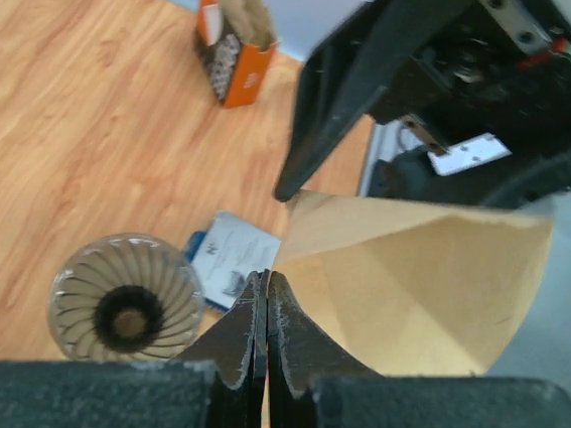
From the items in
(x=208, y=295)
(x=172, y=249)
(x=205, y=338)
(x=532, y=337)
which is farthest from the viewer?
(x=532, y=337)

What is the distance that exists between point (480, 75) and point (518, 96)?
0.019m

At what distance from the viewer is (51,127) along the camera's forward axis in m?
0.569

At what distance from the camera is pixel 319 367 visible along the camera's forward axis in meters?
0.073

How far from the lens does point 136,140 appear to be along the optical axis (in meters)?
0.601

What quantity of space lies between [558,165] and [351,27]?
11.2 cm

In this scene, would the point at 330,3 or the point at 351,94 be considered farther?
the point at 330,3

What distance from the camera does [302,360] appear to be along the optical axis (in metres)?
0.076

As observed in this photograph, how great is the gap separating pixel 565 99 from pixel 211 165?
1.595ft

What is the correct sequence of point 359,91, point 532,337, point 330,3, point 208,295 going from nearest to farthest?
point 359,91 → point 208,295 → point 532,337 → point 330,3

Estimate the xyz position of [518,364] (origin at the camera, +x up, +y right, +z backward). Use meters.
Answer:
(-0.218, 0.336, -0.630)

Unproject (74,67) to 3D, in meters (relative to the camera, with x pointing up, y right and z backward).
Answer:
(0.210, -0.305, -0.620)

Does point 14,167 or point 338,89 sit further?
point 14,167

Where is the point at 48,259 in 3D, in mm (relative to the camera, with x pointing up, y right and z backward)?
(-53, -276, -495)

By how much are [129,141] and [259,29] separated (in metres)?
0.230

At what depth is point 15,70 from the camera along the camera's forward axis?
589mm

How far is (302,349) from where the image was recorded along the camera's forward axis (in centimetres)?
8.1

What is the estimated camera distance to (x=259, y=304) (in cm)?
10.9

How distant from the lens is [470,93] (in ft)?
0.687

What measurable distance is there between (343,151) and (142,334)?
0.454 m

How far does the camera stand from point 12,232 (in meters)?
0.496

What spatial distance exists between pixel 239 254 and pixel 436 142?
33.1cm

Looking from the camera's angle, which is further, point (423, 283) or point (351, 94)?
point (351, 94)
